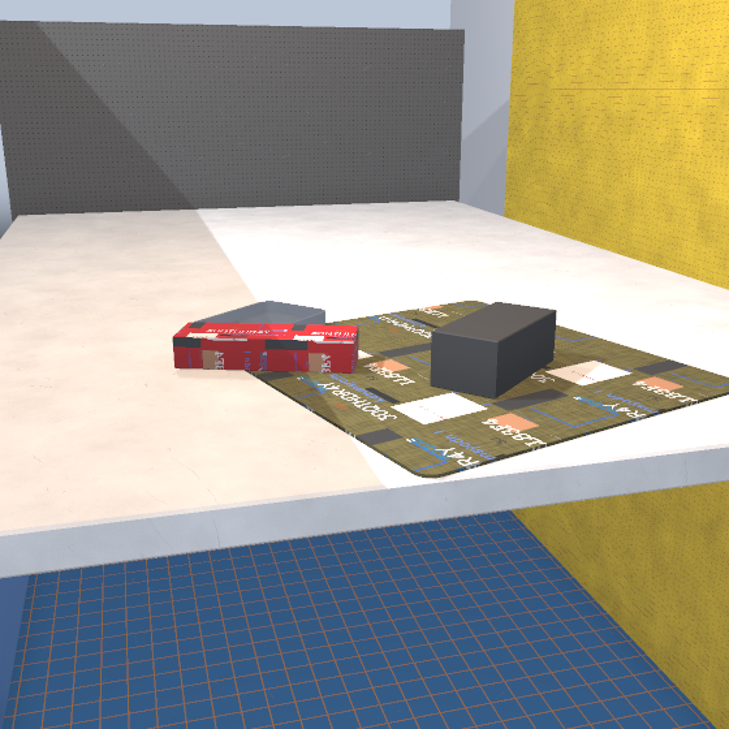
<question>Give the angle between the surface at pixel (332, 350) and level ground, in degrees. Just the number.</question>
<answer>90</answer>
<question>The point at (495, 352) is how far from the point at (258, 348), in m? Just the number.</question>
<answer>0.191</answer>
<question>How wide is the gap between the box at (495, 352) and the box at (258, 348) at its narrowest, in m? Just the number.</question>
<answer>0.066</answer>
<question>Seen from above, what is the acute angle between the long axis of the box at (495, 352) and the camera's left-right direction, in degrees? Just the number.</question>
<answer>57</answer>
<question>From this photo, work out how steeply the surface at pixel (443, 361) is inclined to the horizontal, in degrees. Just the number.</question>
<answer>90</answer>
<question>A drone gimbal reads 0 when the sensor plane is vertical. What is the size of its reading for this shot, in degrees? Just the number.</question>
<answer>18</answer>
